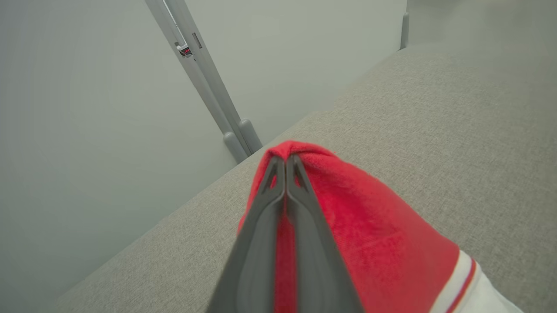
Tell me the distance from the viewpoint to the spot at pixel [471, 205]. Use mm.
Roughly 207 mm
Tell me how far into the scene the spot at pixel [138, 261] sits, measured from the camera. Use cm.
Roughly 22.3 cm
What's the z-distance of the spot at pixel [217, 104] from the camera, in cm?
Roughly 52.3 cm
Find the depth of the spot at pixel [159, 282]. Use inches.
Roughly 7.9 in
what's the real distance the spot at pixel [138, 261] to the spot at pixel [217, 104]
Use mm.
Roughly 380 mm
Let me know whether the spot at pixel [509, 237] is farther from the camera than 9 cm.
Yes
